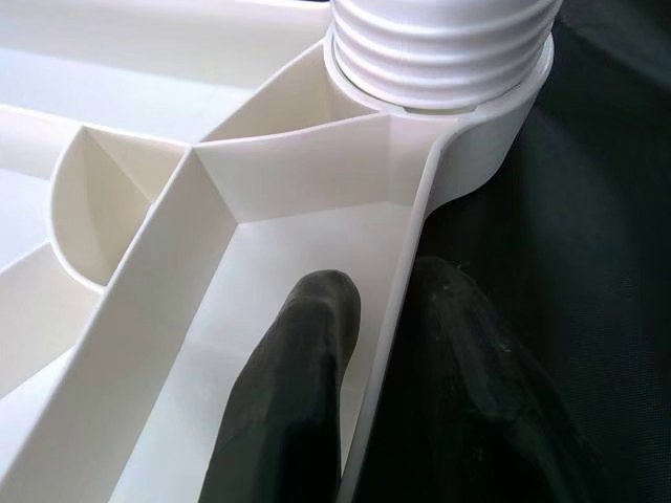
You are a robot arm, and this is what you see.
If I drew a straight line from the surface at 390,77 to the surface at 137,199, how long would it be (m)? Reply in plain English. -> It's about 0.097 m.
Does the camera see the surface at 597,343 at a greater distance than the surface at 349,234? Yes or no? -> no
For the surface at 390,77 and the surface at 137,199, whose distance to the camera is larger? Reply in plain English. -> The surface at 137,199 is more distant.
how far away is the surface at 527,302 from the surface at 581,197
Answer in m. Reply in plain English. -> I'd say 0.044 m.
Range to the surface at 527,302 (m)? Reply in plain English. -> Around 0.120 m.
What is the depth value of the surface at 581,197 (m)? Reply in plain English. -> Somewhere near 0.137 m.
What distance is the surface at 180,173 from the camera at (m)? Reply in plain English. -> I'd say 0.118 m.
